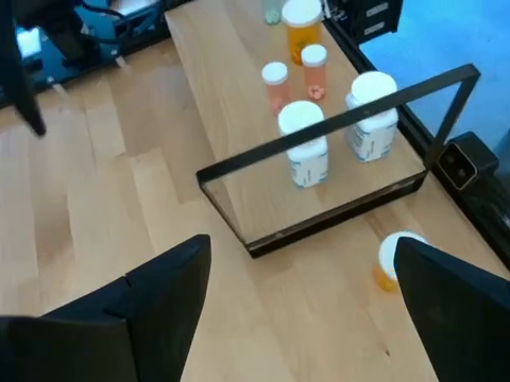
Input: Estimate the distance between the camera and the white bottle at [302, 115].
Output: 30 centimeters or so.
Input: From the wrist camera's point of view, how high or low is the white bottle at [302, 115] relative to the gripper's aim?
Output: The white bottle at [302, 115] is 2 centimeters up.
Input: Is the pink bottle at [313, 54] positioned less than 20 centimeters from the arm's fingertips?
Output: no
